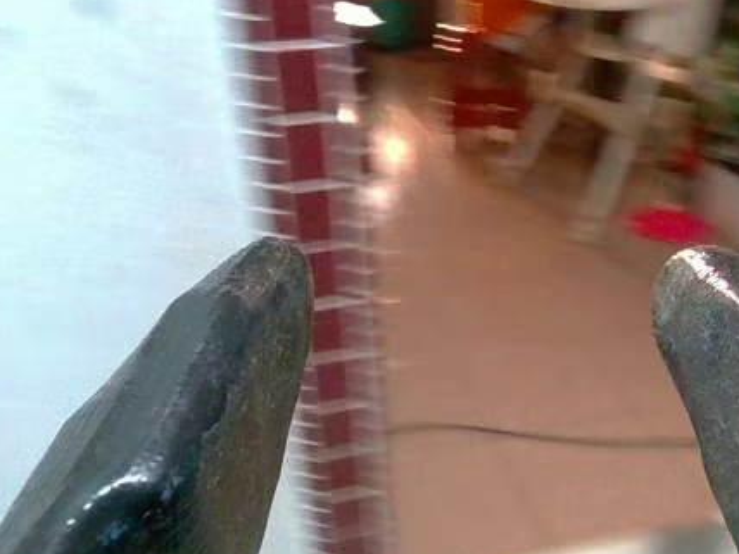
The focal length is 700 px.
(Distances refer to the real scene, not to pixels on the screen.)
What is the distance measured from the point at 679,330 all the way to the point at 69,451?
75mm

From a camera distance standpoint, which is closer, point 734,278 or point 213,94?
point 734,278

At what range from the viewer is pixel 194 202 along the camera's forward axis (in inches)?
22.60

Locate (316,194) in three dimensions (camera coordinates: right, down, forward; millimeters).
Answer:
(-44, -72, 608)

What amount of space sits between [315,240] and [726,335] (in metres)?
0.560

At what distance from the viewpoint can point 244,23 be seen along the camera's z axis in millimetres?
521

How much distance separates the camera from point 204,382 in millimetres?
68

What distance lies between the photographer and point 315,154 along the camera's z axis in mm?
589

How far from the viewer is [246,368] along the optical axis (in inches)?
2.86

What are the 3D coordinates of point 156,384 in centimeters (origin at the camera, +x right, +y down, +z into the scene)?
(-2.0, 1.0, 6.8)

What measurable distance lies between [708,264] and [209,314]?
0.205 feet

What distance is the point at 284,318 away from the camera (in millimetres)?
88

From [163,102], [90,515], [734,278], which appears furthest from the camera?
[163,102]

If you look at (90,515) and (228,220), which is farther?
(228,220)

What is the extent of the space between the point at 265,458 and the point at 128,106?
0.504m

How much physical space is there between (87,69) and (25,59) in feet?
0.135

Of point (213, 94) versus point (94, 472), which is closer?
point (94, 472)

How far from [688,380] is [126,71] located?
0.513 m

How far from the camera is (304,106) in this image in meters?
0.567

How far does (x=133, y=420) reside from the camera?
0.214ft

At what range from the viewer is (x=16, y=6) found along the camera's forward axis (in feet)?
1.630

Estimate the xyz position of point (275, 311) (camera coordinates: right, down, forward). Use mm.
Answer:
(-11, 4, 85)

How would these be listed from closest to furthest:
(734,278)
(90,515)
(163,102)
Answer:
(90,515) → (734,278) → (163,102)
